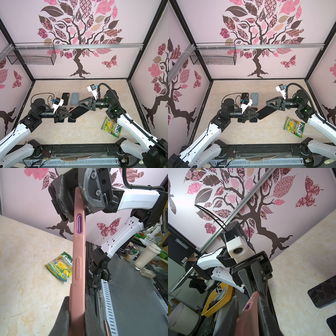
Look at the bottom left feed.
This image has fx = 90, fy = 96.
Q1. Could you estimate how far the pink phone case at (78, 255) is from the camera? Roughly is fine. Don't use digits.
A1. three inches

Q2. Estimate how far from the lens the spot at pixel (158, 289) is. Roughly is fine. Don't use digits.
A2. twenty-seven inches

Q3. Please report the distance between the lens and the spot at pixel (124, 287). Roughly is fine. Don't use digits.
A3. twenty-two inches

Q4. Along the viewing direction, how far away is the spot at pixel (143, 192)? Roughly is fine. Don't use digits.
A4. twelve inches

Q5. How distant is the spot at pixel (159, 199) from the pink phone case at (78, 255)? Roughly is fine. Don't use digits.
A5. sixteen inches

Q6. Now find how far the spot at pixel (130, 235) is from the spot at pixel (15, 224). Roughly is fine. Don't use digits.
A6. twenty-eight inches

Q7. Which is the more distant of the spot at pixel (15, 224) and the spot at pixel (159, 199)?
A7. the spot at pixel (15, 224)

Q8. Where along the depth axis is the spot at pixel (105, 176), counting from the camera? Roughly is fine. Don't use digits.
A8. six inches

